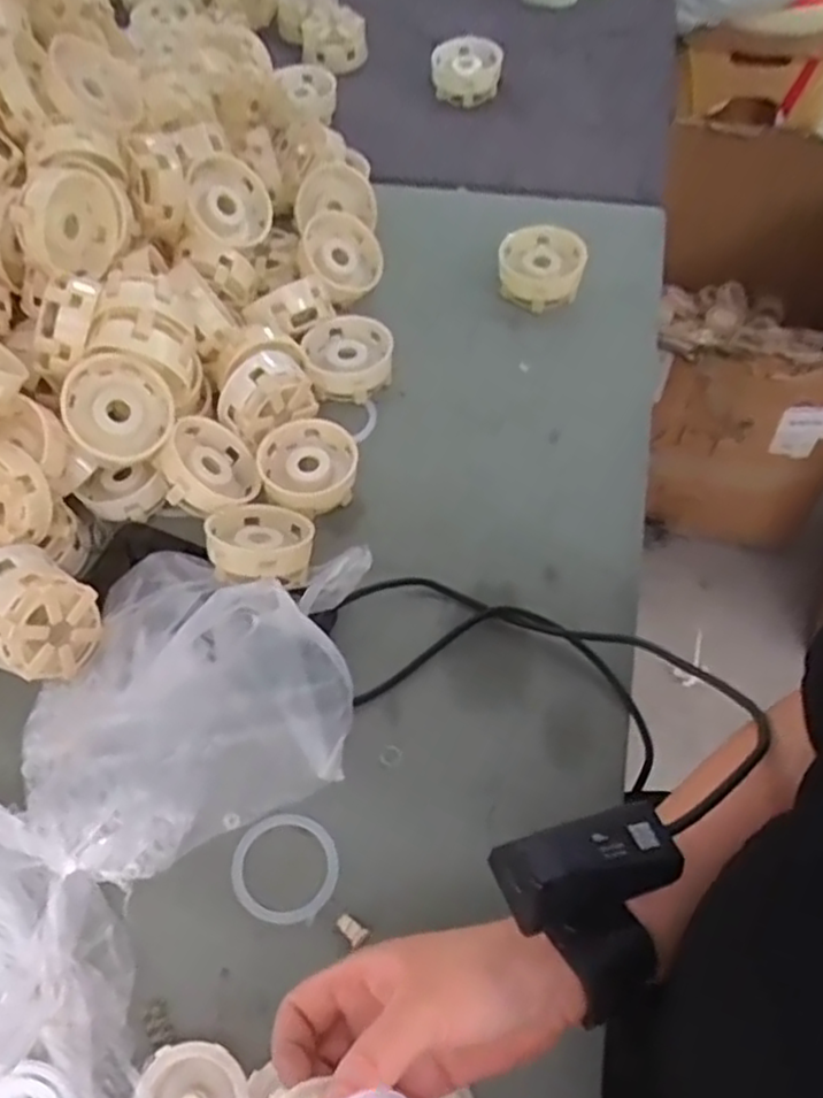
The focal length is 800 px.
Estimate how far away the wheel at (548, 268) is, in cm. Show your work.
Endpoints: (497, 259), (588, 259)
Real size ~ 7.3 cm
Apparent size = 588 - 497 = 91 px
Distance = focal length * real size / apparent size = 800 * 7.3 / 91 = 64.2 cm
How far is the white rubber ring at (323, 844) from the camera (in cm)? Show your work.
Endpoints: (285, 812), (285, 927)
Real size ~ 6.3 cm
Apparent size = 927 - 812 = 115 px
Distance = focal length * real size / apparent size = 800 * 6.3 / 115 = 43.8 cm
